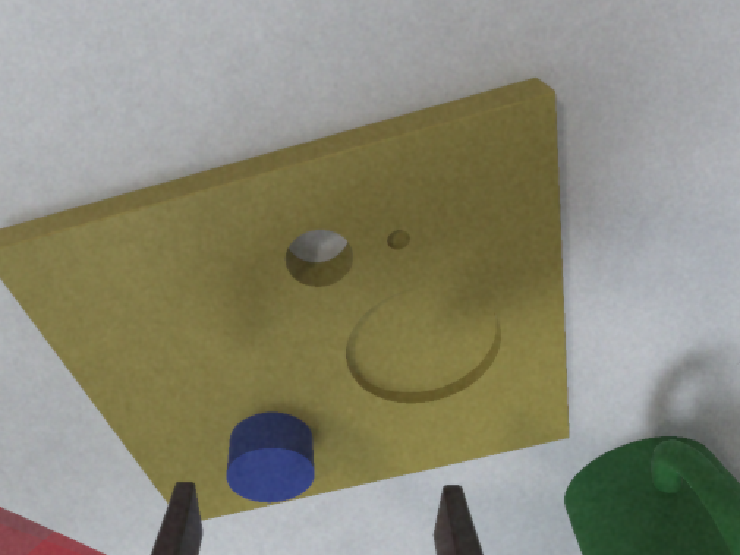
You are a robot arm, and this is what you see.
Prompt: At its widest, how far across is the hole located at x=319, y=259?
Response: 1.9 centimetres.

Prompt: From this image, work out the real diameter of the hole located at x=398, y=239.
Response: 0.6 centimetres.

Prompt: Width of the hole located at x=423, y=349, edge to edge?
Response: 4.9 centimetres.

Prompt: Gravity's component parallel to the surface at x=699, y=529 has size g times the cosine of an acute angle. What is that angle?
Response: 3 degrees.

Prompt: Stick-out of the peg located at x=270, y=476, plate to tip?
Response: 1.4 centimetres.

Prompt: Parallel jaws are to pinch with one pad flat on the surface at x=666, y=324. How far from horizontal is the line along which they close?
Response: 90 degrees.

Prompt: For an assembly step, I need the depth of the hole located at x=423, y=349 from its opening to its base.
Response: 0.5 centimetres.

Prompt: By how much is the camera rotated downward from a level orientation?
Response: 54 degrees.

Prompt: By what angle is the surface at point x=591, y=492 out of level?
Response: 85 degrees.

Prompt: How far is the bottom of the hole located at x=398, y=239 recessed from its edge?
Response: 0.3 centimetres.

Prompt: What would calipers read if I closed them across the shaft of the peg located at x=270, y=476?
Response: 2.9 centimetres.

